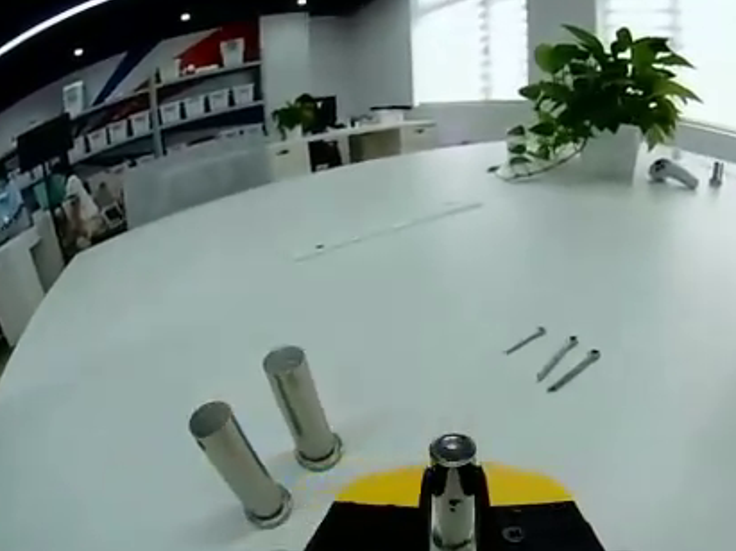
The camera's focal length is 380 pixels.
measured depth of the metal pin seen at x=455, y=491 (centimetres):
10.0
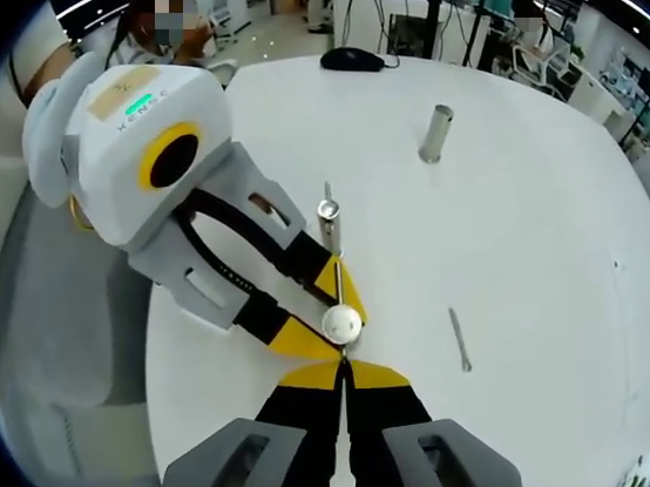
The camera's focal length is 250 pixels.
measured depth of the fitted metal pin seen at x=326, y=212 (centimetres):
14.3
